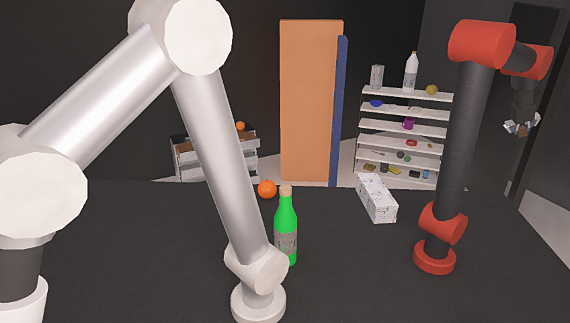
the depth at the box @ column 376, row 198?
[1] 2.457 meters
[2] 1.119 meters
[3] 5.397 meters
2
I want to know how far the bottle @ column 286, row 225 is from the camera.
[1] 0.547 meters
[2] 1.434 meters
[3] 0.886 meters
3
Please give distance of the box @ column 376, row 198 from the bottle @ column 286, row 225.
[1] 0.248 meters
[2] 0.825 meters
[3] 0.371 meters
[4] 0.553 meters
3
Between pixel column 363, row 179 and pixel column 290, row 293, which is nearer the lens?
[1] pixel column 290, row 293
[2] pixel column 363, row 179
1
